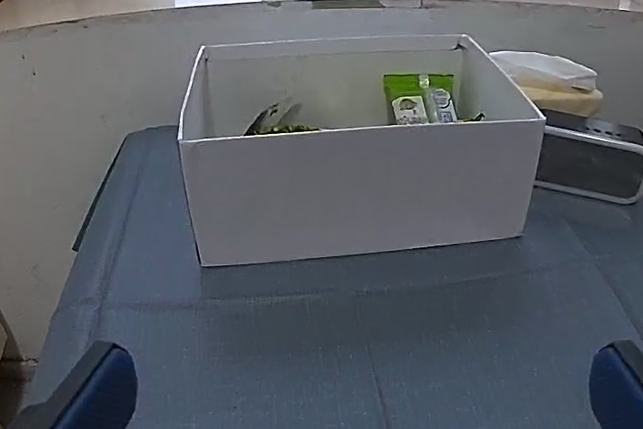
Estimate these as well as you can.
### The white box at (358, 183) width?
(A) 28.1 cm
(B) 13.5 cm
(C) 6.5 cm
(A) 28.1 cm

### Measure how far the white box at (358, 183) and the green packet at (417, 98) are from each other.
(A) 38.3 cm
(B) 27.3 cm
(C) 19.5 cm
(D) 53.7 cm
(C) 19.5 cm

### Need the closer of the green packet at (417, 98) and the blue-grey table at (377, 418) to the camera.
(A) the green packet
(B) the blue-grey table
(B) the blue-grey table

